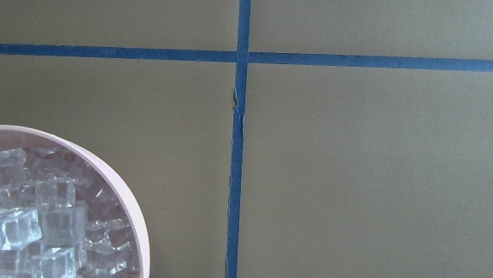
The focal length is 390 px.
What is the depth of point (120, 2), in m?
0.366
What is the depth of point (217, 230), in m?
0.357
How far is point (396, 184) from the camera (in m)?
0.349
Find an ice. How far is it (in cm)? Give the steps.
Pixel: (54, 267)
Opposite edges: (32, 267), (76, 267)
Apparent size = 76 - 32 = 44 px
True size ~ 3.3 cm
Depth = focal length * true size / apparent size = 390 * 3.3 / 44 = 29.2 cm
